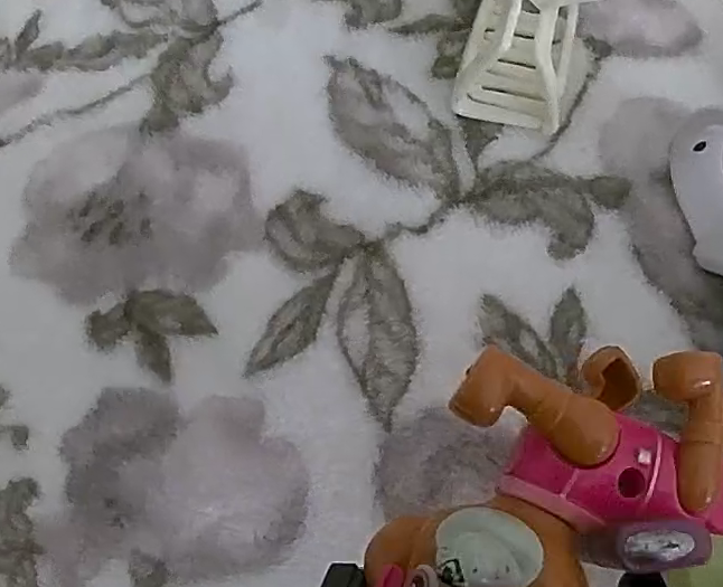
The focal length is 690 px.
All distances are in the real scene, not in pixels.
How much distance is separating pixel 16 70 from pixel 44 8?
3.0 centimetres

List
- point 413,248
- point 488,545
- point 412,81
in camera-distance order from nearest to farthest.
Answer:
1. point 488,545
2. point 413,248
3. point 412,81

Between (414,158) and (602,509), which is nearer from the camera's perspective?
(602,509)

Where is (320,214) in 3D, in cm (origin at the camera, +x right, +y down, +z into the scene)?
(-1.1, -2.1, 17.9)

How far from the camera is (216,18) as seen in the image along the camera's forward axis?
20.8cm

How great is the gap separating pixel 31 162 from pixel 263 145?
73mm

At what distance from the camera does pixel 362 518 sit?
149 mm

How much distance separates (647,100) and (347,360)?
12.1cm

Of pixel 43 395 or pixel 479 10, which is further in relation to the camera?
pixel 479 10

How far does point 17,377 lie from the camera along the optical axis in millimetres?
165

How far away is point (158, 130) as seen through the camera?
19.2 cm

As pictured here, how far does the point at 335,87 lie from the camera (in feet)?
0.64

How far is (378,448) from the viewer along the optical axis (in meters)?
0.15

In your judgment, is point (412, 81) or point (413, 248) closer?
point (413, 248)

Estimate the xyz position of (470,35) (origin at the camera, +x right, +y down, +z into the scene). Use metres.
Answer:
(0.030, -0.080, 0.198)

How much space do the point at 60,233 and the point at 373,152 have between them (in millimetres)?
89

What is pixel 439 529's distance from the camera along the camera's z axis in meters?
0.10

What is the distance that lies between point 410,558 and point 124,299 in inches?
4.20

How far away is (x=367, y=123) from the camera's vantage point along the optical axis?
0.19 meters

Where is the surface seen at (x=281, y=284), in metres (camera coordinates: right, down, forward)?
(-0.020, -0.002, 0.171)

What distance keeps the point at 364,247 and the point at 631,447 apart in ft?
0.30

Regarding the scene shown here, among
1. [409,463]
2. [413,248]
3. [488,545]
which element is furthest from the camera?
[413,248]

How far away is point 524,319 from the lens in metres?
0.17
